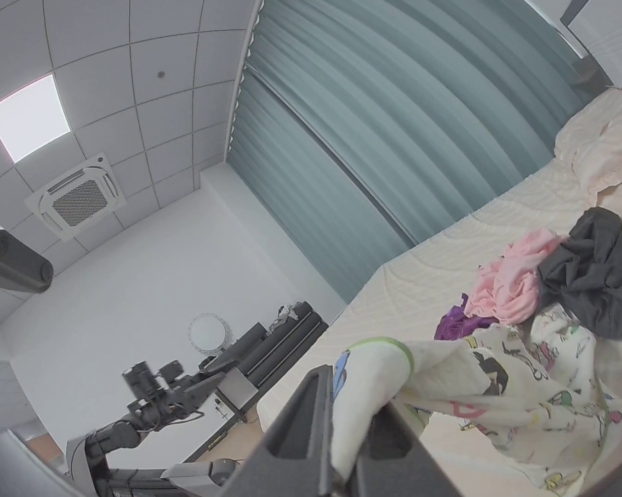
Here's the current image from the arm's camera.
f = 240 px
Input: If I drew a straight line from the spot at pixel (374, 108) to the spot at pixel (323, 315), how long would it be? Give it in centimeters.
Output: Approx. 251.0 cm
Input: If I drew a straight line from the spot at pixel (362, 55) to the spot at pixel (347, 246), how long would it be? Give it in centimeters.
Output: Approx. 182.0 cm
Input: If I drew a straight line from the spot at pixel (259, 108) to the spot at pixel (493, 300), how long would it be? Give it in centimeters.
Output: Approx. 273.9 cm
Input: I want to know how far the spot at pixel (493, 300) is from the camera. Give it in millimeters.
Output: Approx. 414 mm
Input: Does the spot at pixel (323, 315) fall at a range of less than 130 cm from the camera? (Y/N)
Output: N
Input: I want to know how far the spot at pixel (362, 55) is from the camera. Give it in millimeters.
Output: Approx. 1356 mm
